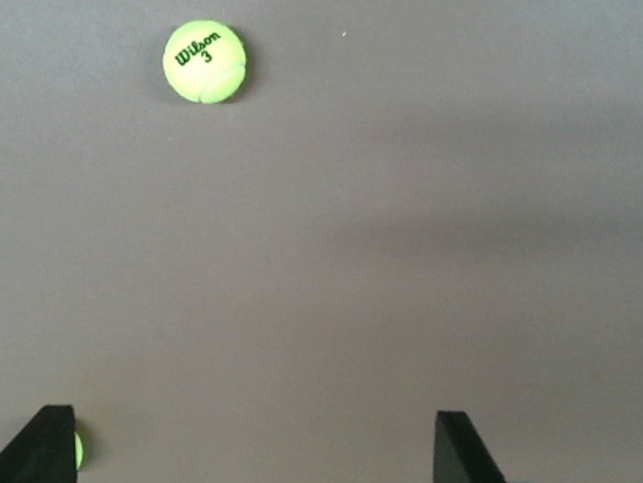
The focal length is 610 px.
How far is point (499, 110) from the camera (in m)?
0.56
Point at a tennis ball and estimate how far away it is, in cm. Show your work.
Location: (203, 54)
Endpoints: (205, 21), (205, 103)
Size in pixels = 103 - 21 = 82 px
Actual size ≈ 6.5 cm
Depth = focal length * actual size / size in pixels = 610 * 6.5 / 82 = 48.4 cm
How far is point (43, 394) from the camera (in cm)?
62.5
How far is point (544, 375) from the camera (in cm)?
61.7
